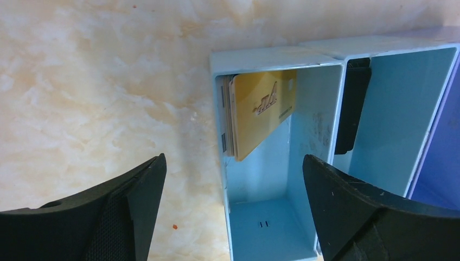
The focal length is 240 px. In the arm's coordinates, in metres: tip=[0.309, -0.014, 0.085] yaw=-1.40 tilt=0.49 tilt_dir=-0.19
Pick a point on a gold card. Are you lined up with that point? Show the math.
Gold card: at (264, 89)
Where the gripper would land: (233, 158)
Gap right in the picture ≈ 0.023 m
Gap up in the picture ≈ 0.040 m
Picture right, in the arm's axes = (cos(yaw), sin(yaw)) = (cos(-1.40), sin(-1.40)) = (0.170, -0.985)
Picture up, in the arm's axes = (-sin(yaw), cos(yaw)) = (0.985, 0.170)
Move = gap right × picture right + gap up × picture up = 0.023 × (0.170, -0.985) + 0.040 × (0.985, 0.170) = (0.043, -0.016) m
Target = tip + move = (0.309, -0.014) + (0.043, -0.016) = (0.352, -0.030) m
Length of the move = √(0.043² + (-0.016)²) = 0.046 m
Lined up (within 0.02 m)? 0.046 ≥ 0.02, so no
